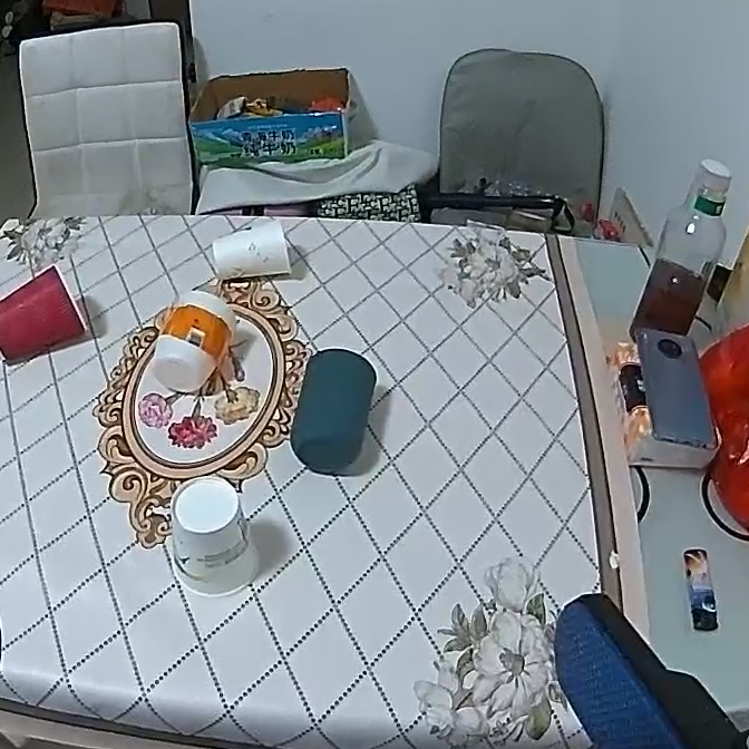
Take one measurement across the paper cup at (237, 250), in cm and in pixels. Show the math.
True size ≈ 9.7 cm
Edges: (209, 253), (288, 245)
Size in the image = √((288 − 209)² + (253 − 245)²) = 79 px
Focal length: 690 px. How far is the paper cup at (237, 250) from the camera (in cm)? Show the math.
Depth = focal length × true size / size in the image = 690 × 9.7 / 79 = 84.7 cm
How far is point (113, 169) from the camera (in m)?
1.56
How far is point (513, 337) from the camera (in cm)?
77.8
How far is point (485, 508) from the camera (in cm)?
61.3
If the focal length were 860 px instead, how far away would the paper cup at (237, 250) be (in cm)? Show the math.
Depth = focal length × true size / size in the image = 860 × 9.7 / 79 = 105.6 cm
